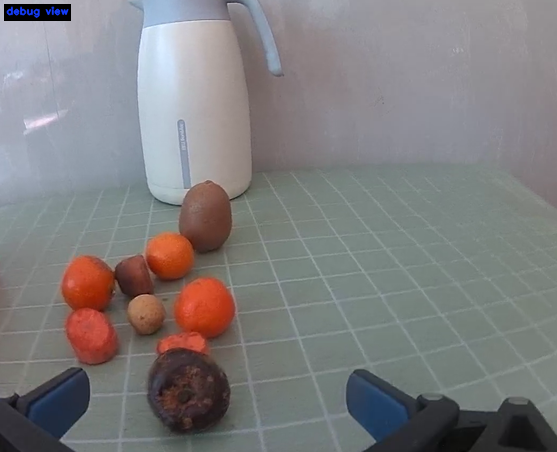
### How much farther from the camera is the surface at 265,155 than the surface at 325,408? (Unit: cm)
36.6

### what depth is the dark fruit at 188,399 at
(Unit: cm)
17.3

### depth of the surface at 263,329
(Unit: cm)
25.6

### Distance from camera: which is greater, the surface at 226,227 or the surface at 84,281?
surface at 226,227

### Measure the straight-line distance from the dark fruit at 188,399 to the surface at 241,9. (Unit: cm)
47.1

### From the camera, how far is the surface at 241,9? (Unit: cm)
46.6

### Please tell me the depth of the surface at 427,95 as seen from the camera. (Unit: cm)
57.3

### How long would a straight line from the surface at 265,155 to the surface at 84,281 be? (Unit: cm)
36.2

